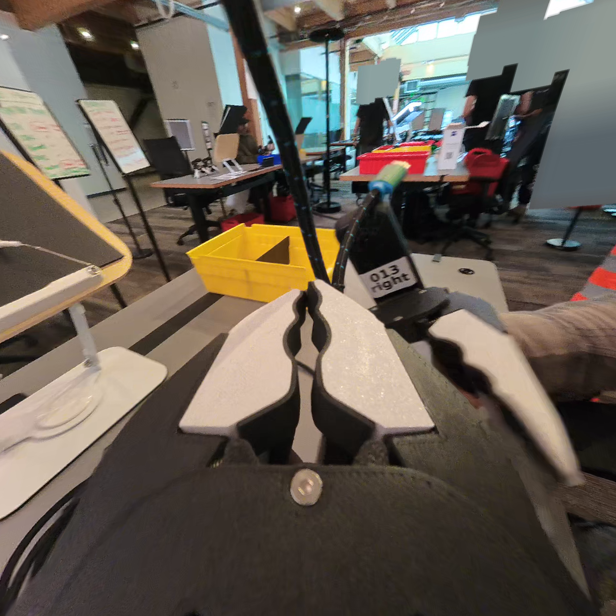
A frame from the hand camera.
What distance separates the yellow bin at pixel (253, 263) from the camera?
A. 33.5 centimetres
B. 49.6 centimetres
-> B
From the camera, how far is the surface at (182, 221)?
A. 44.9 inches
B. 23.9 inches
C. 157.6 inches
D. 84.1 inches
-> C
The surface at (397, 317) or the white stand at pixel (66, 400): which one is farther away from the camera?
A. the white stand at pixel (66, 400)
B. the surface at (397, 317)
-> A
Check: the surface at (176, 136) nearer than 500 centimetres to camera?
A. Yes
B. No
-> A
